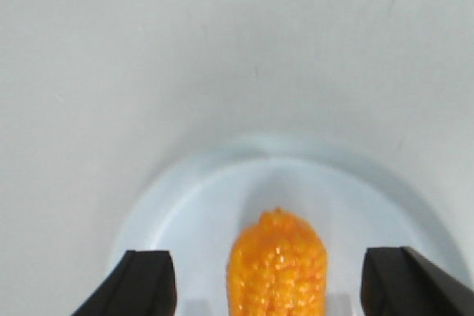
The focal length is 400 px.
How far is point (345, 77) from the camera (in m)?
0.188
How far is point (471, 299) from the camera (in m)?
0.081
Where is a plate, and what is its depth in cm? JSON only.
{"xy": [191, 214], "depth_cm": 21.0}
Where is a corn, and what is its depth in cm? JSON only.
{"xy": [277, 266], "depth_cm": 16.4}
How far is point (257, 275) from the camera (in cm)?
16.6
